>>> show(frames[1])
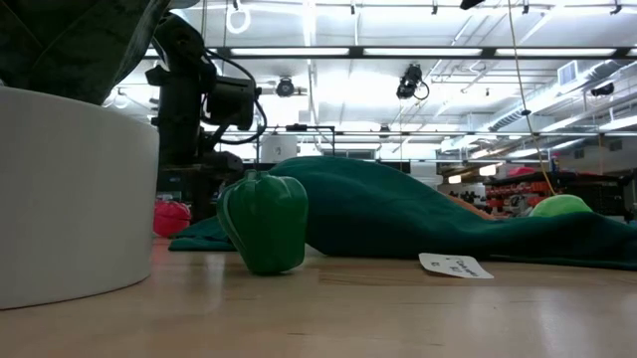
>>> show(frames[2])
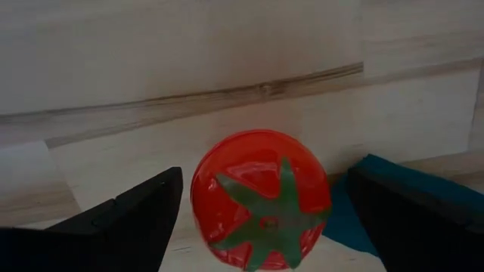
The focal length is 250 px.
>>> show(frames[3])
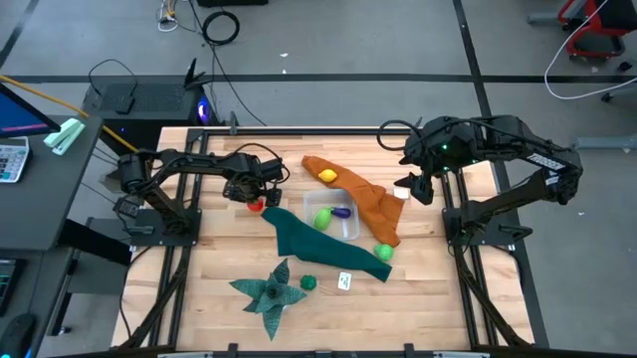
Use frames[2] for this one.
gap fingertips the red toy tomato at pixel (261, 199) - 3 cm
